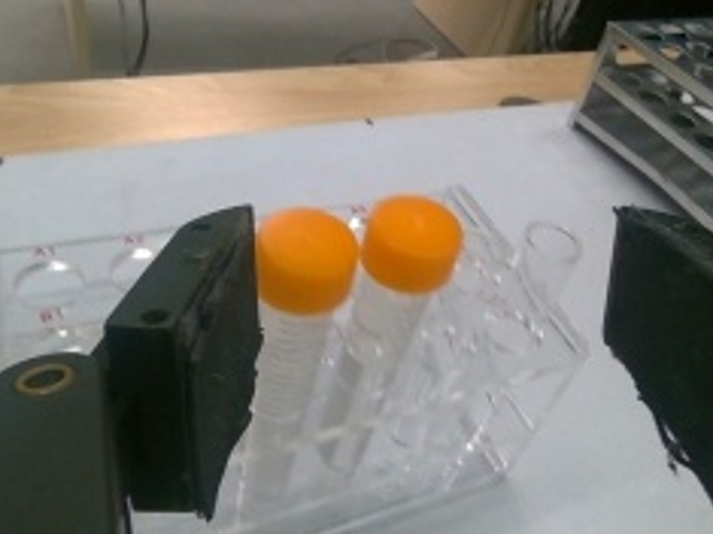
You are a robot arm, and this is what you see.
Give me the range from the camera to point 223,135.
39.6 cm from the camera.
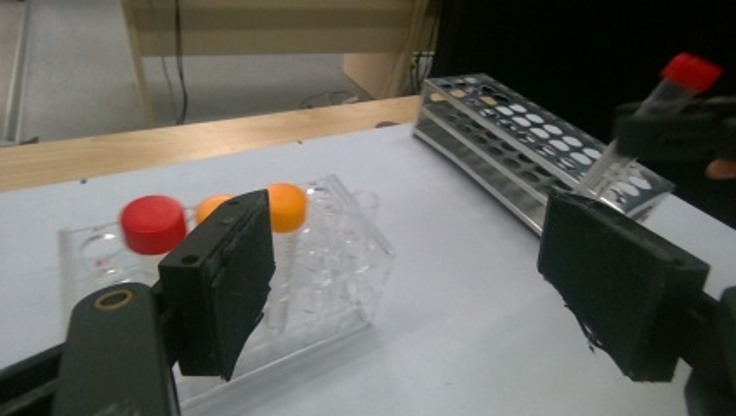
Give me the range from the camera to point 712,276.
36.6 cm from the camera.
